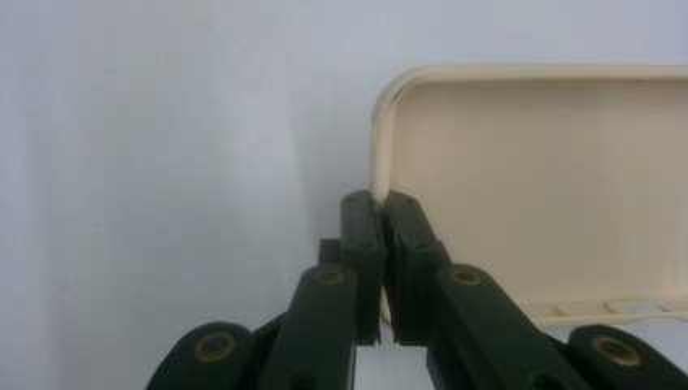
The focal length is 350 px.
Prompt: As seen in the photo, which lies farther from the camera: point (129,320) or point (427,312)?
Response: Point (129,320).

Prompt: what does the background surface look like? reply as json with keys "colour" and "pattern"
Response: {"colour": "white", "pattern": "plain"}

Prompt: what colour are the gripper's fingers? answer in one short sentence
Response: the gripper's fingers are black.

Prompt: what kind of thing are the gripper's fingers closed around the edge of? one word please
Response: tray

Prompt: Is the lid seen at (560,177) nearer the camera than point (289,265), or is it the reverse?
Response: The lid seen at (560,177).

Prompt: Find out if point (495,374) is farther than 2.6 centimeters from the camera
Response: Yes.

